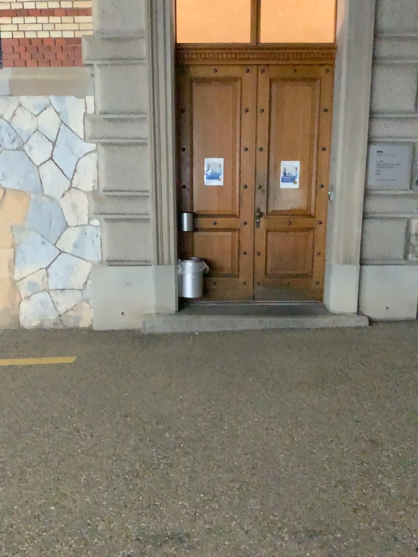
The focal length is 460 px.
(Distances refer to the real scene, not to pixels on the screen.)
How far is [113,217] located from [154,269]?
2.36 ft

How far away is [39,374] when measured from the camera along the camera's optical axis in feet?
13.1

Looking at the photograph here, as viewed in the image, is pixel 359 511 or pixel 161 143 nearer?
pixel 359 511

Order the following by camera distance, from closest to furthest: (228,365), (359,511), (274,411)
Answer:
(359,511)
(274,411)
(228,365)

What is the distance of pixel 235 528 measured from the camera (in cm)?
215

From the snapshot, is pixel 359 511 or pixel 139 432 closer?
pixel 359 511

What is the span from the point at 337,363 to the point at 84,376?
216 cm

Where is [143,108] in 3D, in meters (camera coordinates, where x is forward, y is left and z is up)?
(4.82, 0.67, 1.71)

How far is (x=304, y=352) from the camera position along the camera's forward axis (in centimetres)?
428

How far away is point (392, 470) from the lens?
2.53 m

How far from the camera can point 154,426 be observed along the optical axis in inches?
121

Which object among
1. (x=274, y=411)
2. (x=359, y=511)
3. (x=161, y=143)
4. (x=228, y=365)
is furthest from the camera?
(x=161, y=143)

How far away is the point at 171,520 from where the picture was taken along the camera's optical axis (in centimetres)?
222

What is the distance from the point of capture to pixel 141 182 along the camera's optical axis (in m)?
4.84

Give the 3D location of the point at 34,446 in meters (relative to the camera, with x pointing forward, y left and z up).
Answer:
(2.89, 1.09, -1.09)

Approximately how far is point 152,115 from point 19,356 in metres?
2.71

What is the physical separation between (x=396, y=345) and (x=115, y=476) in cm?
290

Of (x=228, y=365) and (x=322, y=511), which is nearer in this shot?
(x=322, y=511)

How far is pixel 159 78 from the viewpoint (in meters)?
4.63

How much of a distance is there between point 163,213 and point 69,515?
319cm

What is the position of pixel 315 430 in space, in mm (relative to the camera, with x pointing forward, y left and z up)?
(2957, -688, -1015)

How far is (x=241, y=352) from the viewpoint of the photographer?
4332 mm

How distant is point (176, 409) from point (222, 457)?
675mm
